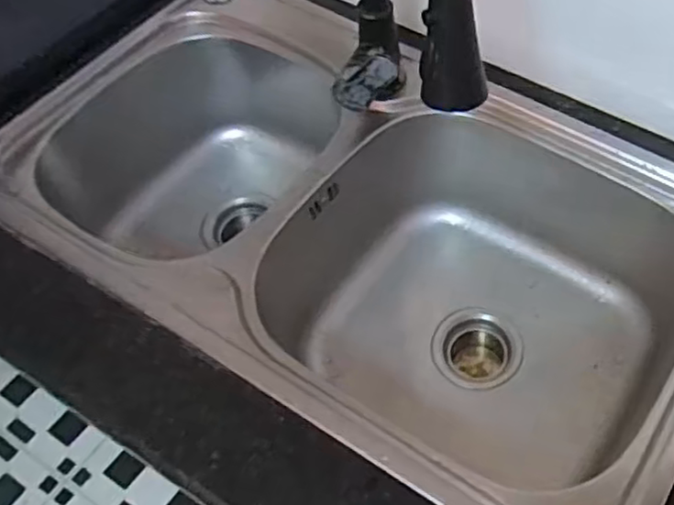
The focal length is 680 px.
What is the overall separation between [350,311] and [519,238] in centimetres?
23.8

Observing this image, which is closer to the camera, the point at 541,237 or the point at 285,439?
the point at 285,439

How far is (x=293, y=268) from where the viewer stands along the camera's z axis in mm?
767

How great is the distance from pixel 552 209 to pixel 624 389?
0.25m

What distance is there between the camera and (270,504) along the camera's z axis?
551mm

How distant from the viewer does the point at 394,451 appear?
0.55m

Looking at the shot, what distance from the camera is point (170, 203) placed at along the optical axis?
0.96 meters

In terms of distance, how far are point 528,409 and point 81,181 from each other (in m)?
0.59

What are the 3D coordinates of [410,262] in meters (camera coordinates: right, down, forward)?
(0.099, 0.014, 0.879)

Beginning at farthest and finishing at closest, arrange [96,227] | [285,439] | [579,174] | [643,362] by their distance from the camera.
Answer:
[96,227] → [579,174] → [643,362] → [285,439]

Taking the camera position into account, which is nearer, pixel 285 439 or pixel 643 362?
pixel 285 439

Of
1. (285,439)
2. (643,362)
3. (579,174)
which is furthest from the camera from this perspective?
(579,174)

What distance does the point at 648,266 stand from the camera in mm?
774

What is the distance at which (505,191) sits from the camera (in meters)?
0.86

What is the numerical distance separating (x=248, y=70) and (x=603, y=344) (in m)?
0.57

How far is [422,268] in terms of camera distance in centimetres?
88.3

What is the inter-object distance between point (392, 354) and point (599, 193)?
0.33 m

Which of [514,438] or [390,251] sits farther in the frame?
[390,251]

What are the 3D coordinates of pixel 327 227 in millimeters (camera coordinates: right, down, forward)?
(-5, -27, 797)

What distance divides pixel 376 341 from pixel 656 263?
14.20 inches

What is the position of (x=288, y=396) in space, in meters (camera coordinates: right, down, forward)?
(-0.038, 0.126, 0.607)

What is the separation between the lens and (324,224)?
0.79 metres
